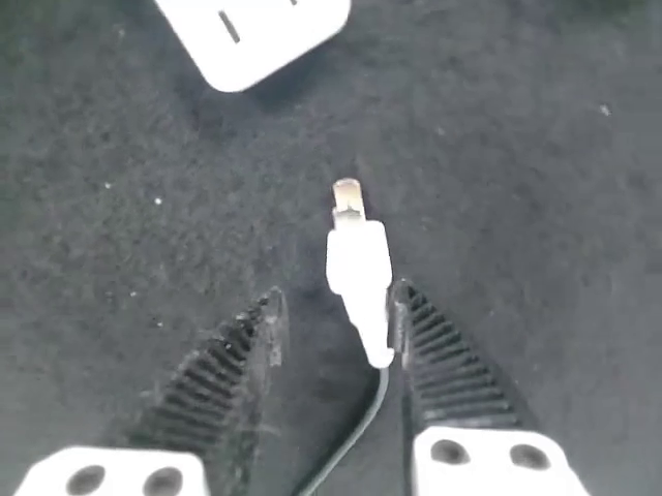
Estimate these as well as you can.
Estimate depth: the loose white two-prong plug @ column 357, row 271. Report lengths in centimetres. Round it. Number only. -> 11
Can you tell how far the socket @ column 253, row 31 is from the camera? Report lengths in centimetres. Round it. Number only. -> 8
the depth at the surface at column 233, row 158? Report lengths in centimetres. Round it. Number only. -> 11
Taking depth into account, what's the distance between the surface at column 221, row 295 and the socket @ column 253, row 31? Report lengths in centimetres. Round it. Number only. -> 7
